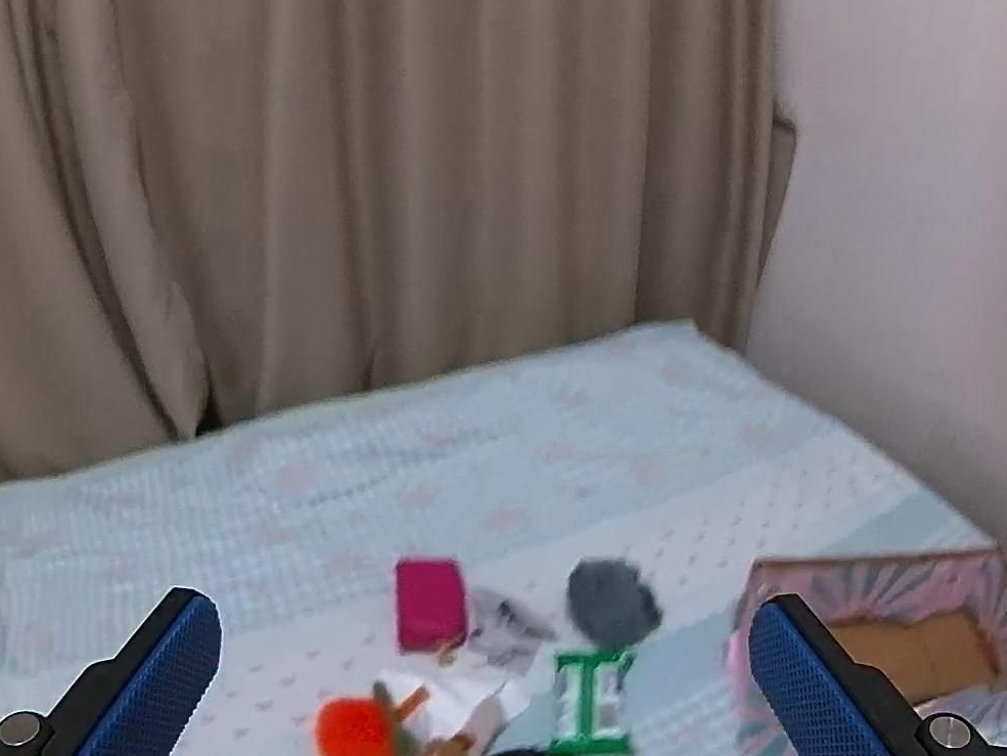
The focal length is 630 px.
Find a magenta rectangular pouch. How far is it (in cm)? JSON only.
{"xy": [429, 605], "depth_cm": 65.0}
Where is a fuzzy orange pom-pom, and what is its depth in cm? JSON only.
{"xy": [353, 738], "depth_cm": 50.6}
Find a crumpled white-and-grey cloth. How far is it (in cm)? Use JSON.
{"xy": [504, 630], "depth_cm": 65.7}
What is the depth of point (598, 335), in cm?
119.1
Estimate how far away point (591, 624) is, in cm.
61.3
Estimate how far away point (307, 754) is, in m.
0.535
